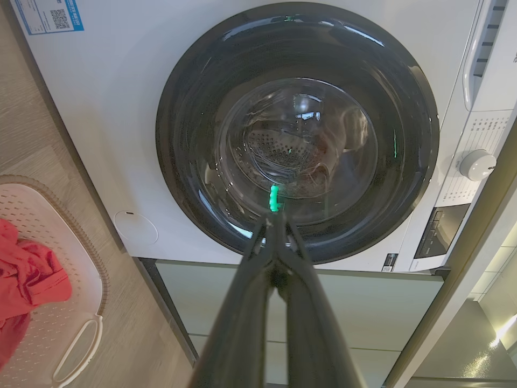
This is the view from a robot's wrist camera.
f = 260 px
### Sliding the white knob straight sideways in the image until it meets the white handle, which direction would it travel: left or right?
left

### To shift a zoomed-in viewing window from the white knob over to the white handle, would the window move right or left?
left

